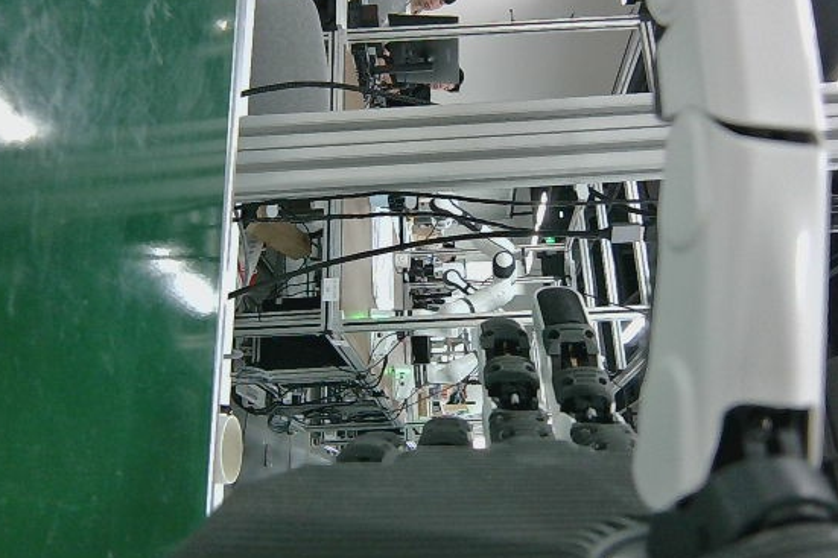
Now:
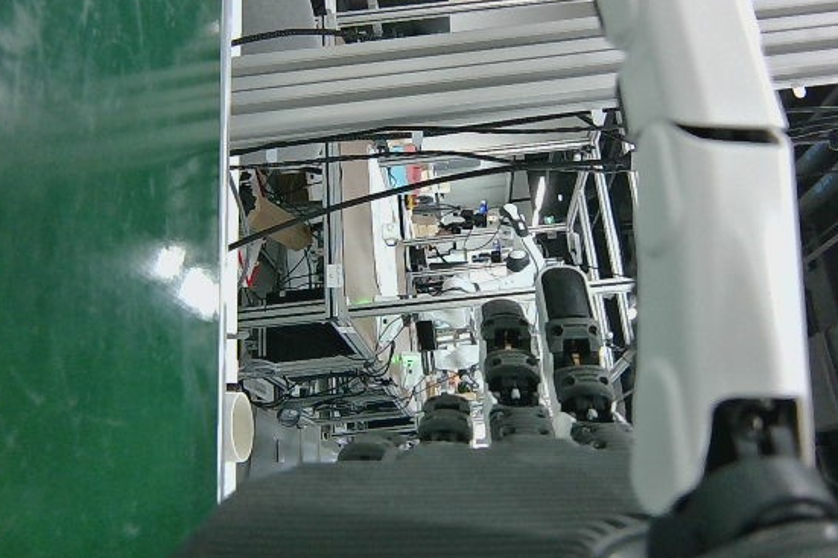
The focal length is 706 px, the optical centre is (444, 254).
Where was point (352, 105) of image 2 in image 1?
[352, 169]
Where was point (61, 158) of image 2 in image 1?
[85, 287]
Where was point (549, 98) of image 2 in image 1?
[540, 172]
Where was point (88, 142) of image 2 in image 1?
[109, 263]
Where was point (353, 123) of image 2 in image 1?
[353, 186]
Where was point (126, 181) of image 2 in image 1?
[140, 289]
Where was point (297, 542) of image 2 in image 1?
on the gripper
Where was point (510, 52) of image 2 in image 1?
[505, 126]
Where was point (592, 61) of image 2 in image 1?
[582, 139]
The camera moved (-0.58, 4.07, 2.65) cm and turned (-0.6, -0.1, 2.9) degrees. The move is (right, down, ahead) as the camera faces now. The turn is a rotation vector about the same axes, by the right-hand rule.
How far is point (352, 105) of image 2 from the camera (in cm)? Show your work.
In image 1: (352, 169)
Lens distortion: small
With the camera's turn undone = (352, 169) rotated by (0.6, 0.1, -2.9) degrees = (349, 166)
Disparity in y = 166 - 105 = 61 px
Pixels from centre = 166 - 254 = -88 px
Depth = (focal length × move down - pixels from centre × move ahead) / disparity = (706 × 4.07 - (-88) × 2.65) / 61 = (2873.42 - (-233.2)) / 61 = 3106.62 / 61 = 50.9 cm
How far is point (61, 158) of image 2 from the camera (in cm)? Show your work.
In image 1: (85, 287)
Lens distortion: small
With the camera's turn undone = (85, 287) rotated by (0.6, 0.1, -2.9) degrees = (89, 298)
Disparity in y = 298 - 158 = 140 px
Pixels from centre = 298 - 254 = 44 px
Depth = (focal length × move down - pixels from centre × move ahead) / disparity = (706 × 4.07 - 44 × 2.65) / 140 = (2873.42 - 116.6) / 140 = 2756.82 / 140 = 19.7 cm
